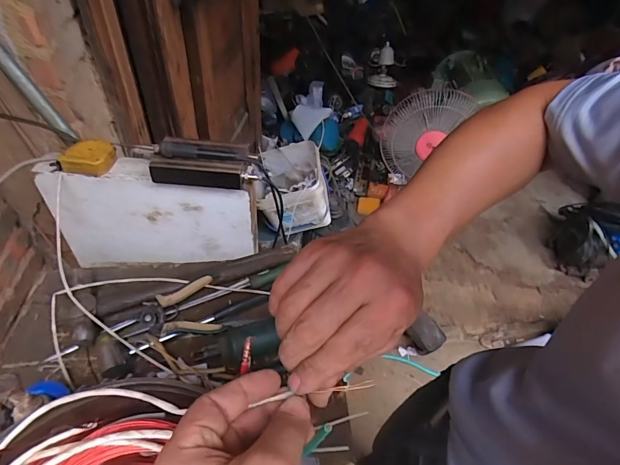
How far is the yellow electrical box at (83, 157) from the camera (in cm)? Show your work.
Edges: (60, 154), (116, 161)
True size ≈ 9.4 cm
Size in pixels = sqrt((116 - 60)^2 + (161 - 154)^2) = 56 px
Focal length ≈ 390 px
Distance from the camera = focal length * true size / size in pixels = 390 * 9.4 / 56 = 65.5 cm
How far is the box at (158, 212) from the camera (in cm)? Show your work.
Edges: (45, 205), (253, 196)
True size ≈ 39.3 cm
Size in pixels = sqrt((253 - 45)^2 + (205 - 196)^2) = 208 px
Distance from the camera = focal length * true size / size in pixels = 390 * 39.3 / 208 = 73.7 cm
